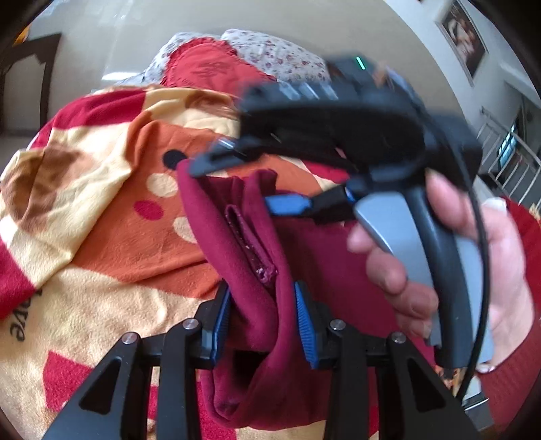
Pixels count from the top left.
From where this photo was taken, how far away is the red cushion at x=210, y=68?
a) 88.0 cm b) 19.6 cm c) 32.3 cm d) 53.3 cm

d)

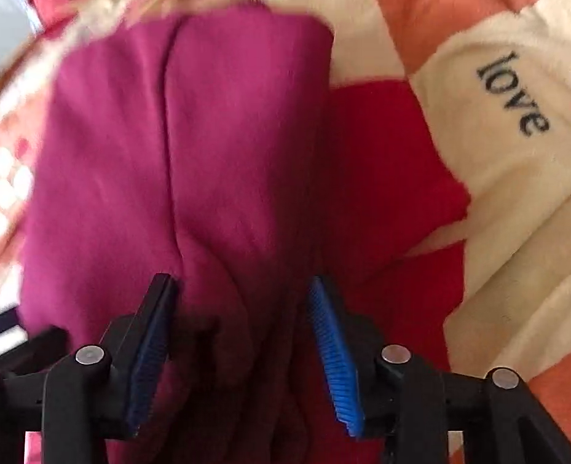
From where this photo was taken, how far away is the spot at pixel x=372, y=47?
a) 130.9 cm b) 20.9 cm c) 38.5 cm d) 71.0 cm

b)

